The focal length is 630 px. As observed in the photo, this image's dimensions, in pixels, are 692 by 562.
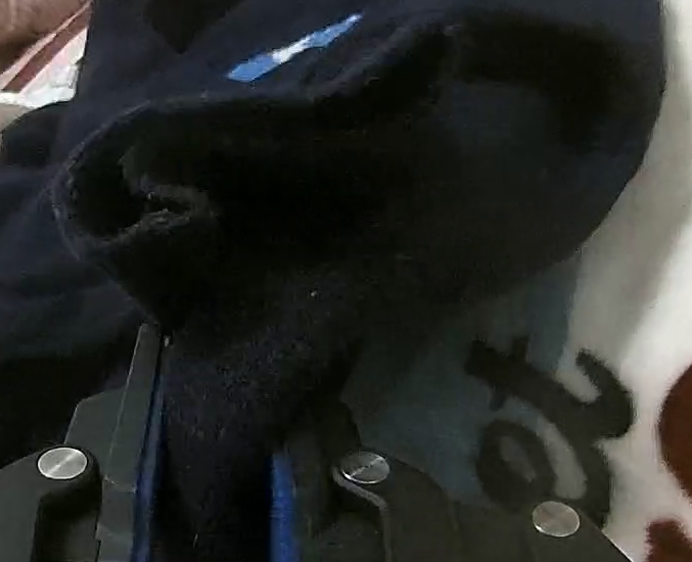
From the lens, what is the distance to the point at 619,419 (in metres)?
0.16

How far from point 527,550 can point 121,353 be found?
17.0cm

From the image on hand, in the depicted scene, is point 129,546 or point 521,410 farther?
point 521,410

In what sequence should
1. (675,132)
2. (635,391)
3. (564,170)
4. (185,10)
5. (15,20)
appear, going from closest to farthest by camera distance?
(635,391), (564,170), (675,132), (185,10), (15,20)

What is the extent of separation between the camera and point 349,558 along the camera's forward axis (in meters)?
0.07

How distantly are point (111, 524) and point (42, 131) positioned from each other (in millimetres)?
347

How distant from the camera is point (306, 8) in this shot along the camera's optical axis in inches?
14.38

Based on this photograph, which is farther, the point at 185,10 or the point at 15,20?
the point at 15,20

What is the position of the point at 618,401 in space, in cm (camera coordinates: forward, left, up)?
(16.3, -7.7, -3.5)

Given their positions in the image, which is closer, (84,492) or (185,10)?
(84,492)

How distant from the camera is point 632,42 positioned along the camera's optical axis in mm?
202

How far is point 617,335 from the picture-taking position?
17.6 centimetres

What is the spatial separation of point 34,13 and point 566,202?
0.80m

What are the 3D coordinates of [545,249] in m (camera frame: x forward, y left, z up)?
(0.177, -0.058, 0.007)

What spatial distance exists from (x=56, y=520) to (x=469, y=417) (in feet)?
0.44

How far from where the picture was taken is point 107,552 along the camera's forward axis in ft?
0.23

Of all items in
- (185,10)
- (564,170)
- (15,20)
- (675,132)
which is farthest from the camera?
(15,20)

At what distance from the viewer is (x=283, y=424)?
94 mm

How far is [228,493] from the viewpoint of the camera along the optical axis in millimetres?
97

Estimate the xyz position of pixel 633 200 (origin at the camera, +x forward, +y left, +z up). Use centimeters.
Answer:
(20.2, -10.1, 2.4)

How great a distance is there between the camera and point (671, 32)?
0.784ft

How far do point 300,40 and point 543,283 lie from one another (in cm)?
22.7

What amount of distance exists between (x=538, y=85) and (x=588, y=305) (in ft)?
0.24
